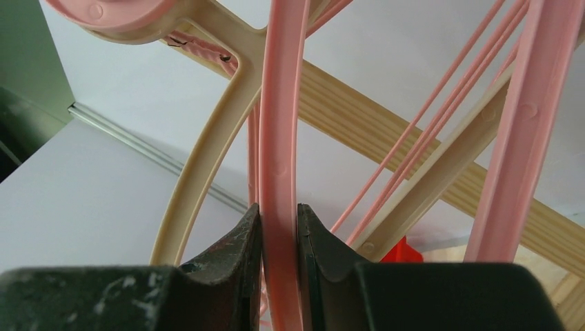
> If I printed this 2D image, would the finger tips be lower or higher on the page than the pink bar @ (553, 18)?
Lower.
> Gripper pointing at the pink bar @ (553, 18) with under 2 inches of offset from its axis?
Nope.
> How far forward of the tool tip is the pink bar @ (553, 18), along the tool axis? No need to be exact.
Approximately 0.05 metres.
